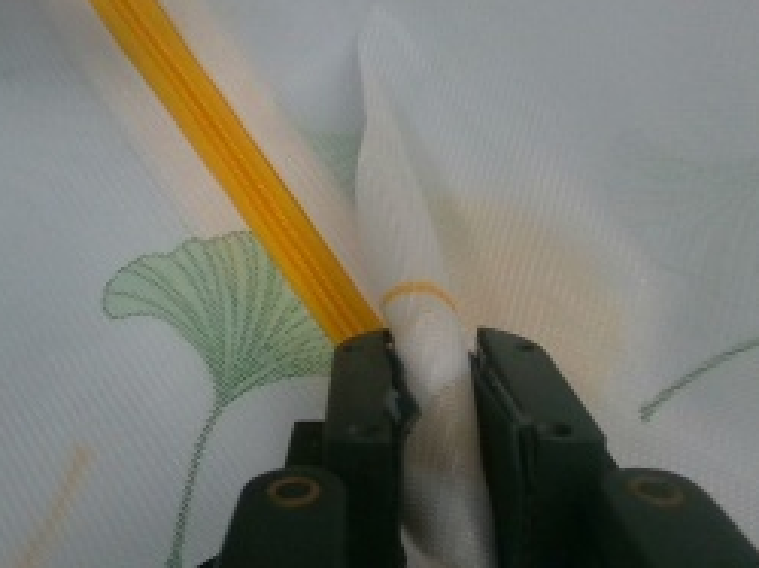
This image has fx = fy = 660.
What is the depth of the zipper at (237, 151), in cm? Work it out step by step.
Physical size ~ 1.1 cm
Edges: (209, 171), (254, 140)
Size in the image = sqrt((254 - 209)**2 + (171 - 140)**2) = 55 px
Distance from the camera = focal length * physical size / size in the image = 660 * 1.1 / 55 = 13.2 cm
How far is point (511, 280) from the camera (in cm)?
12.5
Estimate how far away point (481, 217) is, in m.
0.130
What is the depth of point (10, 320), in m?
0.119
